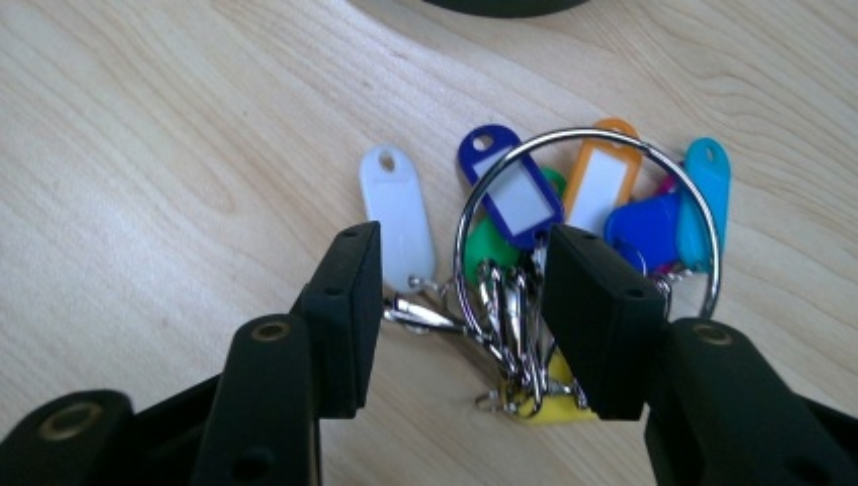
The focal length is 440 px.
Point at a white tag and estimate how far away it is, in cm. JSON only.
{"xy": [389, 173], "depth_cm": 14.0}
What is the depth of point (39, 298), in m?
0.133
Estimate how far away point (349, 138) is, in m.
0.149
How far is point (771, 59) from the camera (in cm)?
17.1
